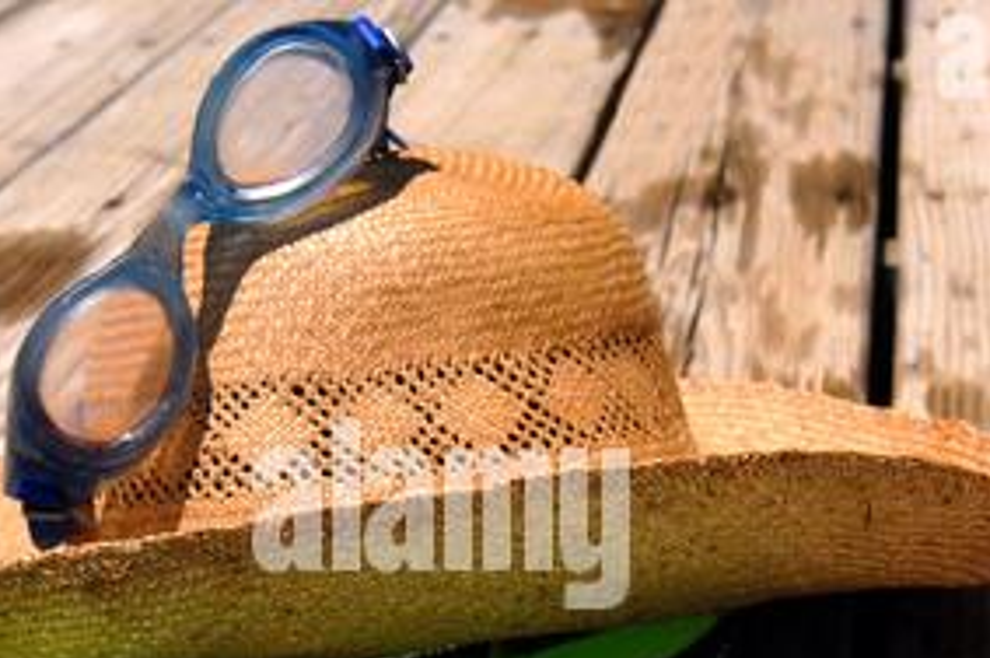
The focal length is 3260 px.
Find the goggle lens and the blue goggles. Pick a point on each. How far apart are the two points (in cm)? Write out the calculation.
Goggle lens: at (106, 365), depth ≈ 80.2 cm
Blue goggles: at (145, 306), depth ≈ 79.6 cm
Gap in the image plane ≈ 1.7 cm
Depth gap = 80.2 - 79.6 = 0.6 cm
Straight-line distance = √(gap in the image plane² + depth gap²) = √(1.7² + 0.6²) = 1.8 cm
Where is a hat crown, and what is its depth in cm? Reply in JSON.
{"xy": [414, 341], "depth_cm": 79.4}
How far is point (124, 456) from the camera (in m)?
0.787
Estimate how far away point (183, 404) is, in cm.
78.4
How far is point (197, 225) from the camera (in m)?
0.808
